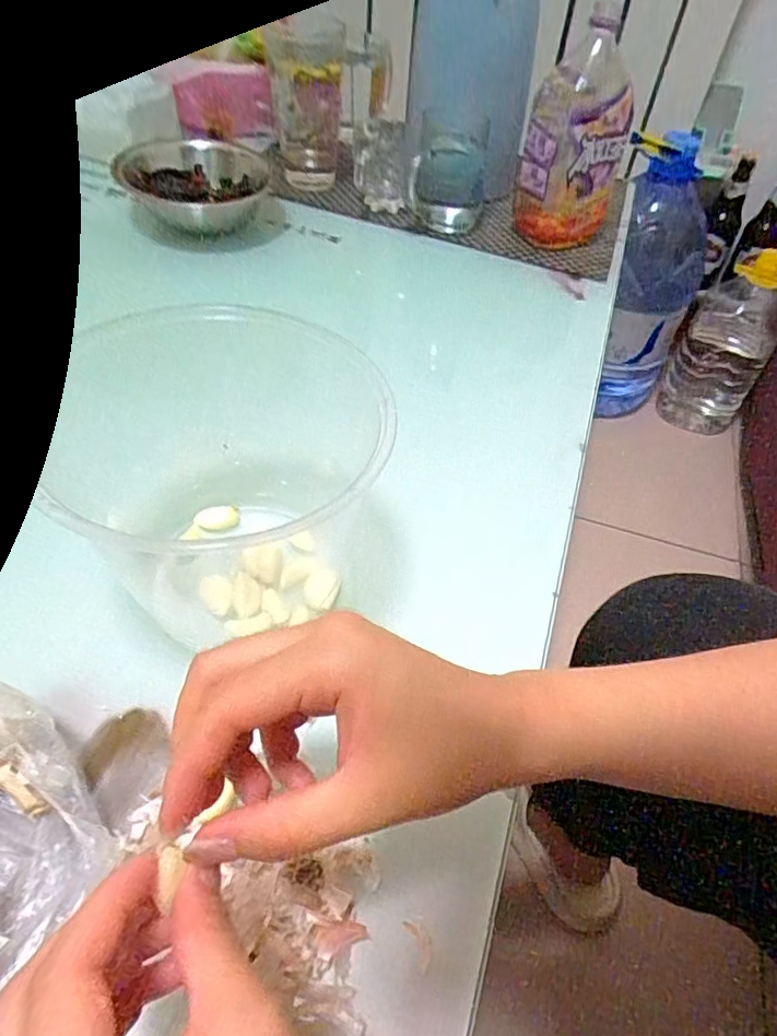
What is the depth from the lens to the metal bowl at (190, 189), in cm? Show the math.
Opposite edges: (110, 171), (269, 190)
Real size across the view ≈ 16.6 cm
Apparent size = √((269 − 110)² + (190 − 171)²) = 160 px
Focal length ≈ 620 px
Distance = focal length × real size ÷ apparent size = 620 × 16.6 ÷ 160 = 64.3 cm
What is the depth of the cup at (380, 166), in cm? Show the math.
Opposite edges: (380, 117), (380, 213)
Real size across the view ≈ 10.4 cm
Apparent size = 213 − 117 = 96 px
Distance = focal length × real size ÷ apparent size = 620 × 10.4 ÷ 96 = 67.2 cm
